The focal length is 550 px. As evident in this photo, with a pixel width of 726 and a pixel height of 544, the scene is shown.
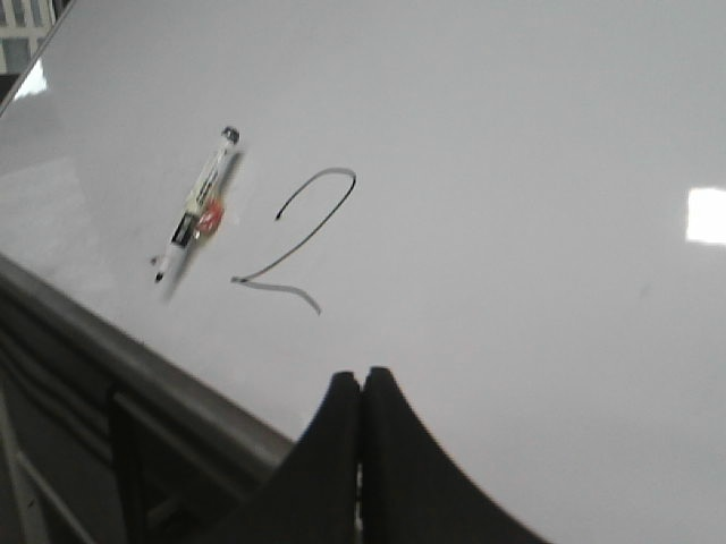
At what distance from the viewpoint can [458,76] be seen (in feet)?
1.306

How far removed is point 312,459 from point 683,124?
30.0 cm

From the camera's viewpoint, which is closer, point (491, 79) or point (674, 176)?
point (674, 176)

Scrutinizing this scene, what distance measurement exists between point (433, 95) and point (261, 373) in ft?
0.760

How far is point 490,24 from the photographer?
0.402 m

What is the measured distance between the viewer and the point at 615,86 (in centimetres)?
32.9

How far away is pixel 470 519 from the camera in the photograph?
0.214 ft

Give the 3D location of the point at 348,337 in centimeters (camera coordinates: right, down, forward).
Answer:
(-1.2, 4.9, 35.5)

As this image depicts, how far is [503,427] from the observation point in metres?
0.282

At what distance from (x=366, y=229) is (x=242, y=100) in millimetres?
227

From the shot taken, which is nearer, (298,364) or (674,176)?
(674,176)

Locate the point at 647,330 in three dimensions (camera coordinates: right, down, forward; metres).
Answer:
(0.134, 0.034, 0.268)

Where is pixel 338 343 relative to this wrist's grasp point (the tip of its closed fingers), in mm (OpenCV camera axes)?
(-19, 22, 240)

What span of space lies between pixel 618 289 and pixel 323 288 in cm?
18.6

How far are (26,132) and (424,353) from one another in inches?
27.22

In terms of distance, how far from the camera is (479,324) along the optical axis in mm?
313

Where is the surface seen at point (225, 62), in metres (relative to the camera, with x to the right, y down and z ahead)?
(-0.145, -0.201, 0.570)

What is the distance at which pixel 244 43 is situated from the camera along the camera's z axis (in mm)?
566

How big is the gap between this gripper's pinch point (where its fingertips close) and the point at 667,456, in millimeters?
189

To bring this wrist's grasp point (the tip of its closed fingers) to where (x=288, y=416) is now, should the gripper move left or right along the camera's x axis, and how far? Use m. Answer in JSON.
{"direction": "left", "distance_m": 0.051}

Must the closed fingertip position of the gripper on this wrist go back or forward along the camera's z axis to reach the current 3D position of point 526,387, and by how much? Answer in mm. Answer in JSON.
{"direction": "forward", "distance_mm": 168}

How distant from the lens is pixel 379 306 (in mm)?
353

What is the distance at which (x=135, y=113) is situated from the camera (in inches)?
24.48

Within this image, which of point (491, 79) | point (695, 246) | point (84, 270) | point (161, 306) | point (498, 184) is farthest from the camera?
point (84, 270)

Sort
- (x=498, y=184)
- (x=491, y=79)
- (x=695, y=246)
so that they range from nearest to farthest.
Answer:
(x=695, y=246) → (x=498, y=184) → (x=491, y=79)

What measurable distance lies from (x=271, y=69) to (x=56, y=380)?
488mm

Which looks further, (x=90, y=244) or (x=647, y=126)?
(x=90, y=244)
